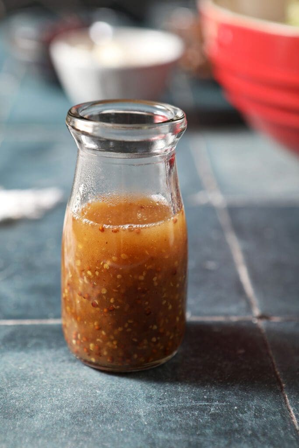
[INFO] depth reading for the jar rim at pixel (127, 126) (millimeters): 351
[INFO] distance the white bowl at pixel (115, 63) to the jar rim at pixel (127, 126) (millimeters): 354
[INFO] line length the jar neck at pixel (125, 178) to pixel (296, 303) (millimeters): 129
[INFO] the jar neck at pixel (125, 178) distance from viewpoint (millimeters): 370
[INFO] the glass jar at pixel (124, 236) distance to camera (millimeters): 367
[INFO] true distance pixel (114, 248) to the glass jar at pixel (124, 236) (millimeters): 7
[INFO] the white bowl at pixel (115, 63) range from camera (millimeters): 693
